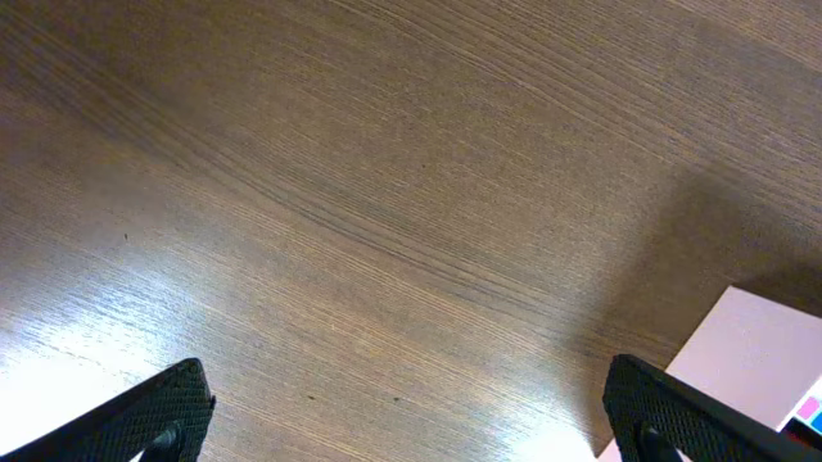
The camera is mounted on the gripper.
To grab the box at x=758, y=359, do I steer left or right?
Right.

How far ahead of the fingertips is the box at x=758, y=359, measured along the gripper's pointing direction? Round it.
Approx. 0.14 meters.

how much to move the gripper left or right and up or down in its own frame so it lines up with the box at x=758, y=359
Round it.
0.23 meters right, then 0.13 meters down.

